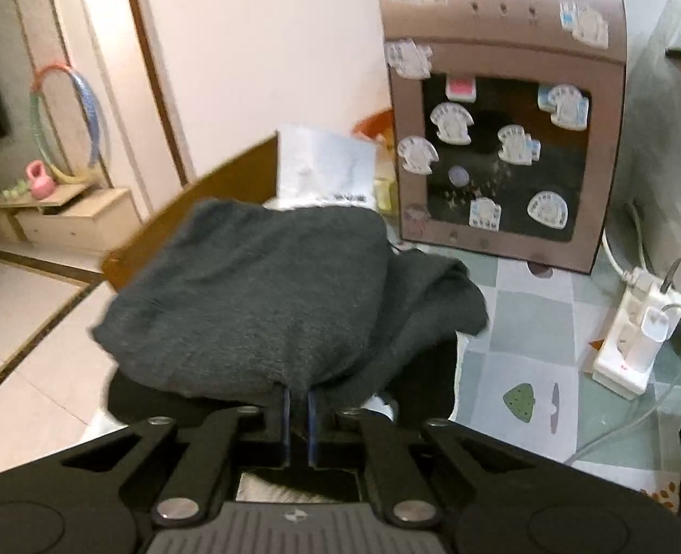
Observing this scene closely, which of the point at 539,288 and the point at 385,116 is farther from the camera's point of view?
the point at 385,116

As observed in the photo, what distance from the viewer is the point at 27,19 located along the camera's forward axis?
1619 millimetres

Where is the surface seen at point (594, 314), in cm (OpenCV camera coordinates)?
(29.4, 3.8, 39.5)

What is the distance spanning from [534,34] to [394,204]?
0.275 m

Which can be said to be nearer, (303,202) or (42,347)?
(303,202)

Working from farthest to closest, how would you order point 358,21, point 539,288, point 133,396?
point 358,21 → point 539,288 → point 133,396

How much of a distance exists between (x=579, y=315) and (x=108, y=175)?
8.586 ft

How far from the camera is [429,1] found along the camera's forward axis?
0.325 metres

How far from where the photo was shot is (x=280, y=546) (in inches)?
1.85

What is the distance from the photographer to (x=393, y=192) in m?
0.500

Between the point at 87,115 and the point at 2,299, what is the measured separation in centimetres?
138.9

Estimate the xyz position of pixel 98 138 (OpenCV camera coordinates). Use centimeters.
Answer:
(-143.4, -86.2, 200.6)

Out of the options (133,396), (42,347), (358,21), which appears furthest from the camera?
(42,347)

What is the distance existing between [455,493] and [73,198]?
2.931 meters

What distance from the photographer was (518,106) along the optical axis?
356 mm

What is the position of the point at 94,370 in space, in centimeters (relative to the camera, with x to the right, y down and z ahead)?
(-105.2, 39.6, 146.4)

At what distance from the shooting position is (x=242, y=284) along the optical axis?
233 mm

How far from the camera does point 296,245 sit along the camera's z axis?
0.770ft

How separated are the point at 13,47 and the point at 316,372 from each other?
3278 millimetres

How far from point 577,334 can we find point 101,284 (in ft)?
7.388

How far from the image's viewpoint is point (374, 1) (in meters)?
0.517

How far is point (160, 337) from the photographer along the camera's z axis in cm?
21.4
